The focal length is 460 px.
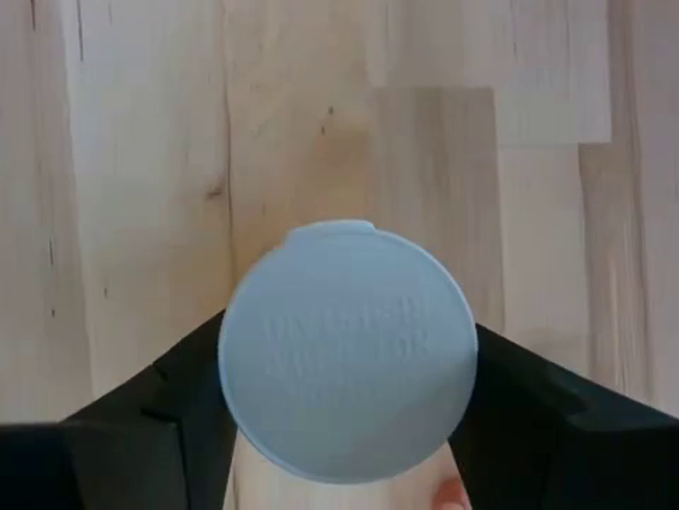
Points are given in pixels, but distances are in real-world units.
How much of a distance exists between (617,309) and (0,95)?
0.21m

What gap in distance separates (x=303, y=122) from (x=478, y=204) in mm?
65

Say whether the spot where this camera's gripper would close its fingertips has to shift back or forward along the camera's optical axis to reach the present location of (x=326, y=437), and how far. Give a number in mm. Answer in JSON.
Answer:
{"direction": "back", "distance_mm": 30}

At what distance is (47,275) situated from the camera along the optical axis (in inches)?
5.16

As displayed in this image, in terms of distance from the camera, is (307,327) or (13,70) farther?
(13,70)

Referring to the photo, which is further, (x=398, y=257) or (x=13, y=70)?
(x=13, y=70)

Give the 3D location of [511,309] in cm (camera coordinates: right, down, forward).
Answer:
(5.9, 1.9, 16.5)

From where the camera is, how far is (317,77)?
0.484ft

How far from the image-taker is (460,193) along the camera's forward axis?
0.523 ft

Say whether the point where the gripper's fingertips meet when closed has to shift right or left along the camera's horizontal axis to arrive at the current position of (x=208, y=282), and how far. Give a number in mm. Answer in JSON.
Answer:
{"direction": "left", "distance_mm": 42}

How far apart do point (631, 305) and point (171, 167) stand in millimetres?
167

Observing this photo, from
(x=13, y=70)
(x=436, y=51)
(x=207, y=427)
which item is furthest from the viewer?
(x=436, y=51)

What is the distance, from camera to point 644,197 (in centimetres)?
17.5

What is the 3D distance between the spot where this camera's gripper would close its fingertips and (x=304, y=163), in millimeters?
62

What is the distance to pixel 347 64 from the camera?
150 millimetres

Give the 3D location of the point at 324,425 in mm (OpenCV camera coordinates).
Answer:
(-3, 29, 79)

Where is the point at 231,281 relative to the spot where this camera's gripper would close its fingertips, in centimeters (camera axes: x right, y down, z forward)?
(-3.6, -1.0, 3.4)

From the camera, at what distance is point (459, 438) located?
90 mm

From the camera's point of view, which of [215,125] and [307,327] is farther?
[215,125]

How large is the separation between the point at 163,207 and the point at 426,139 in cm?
8.8

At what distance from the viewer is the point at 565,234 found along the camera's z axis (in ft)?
0.55

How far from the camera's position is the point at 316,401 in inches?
3.11

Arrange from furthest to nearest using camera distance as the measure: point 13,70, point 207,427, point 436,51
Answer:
point 436,51
point 13,70
point 207,427

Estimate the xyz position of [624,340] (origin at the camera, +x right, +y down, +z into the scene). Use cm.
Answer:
(10.3, 3.1, 17.5)

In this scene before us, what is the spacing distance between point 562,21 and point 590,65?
1.8 centimetres

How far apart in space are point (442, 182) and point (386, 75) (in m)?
0.04

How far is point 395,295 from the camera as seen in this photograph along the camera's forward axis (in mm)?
80
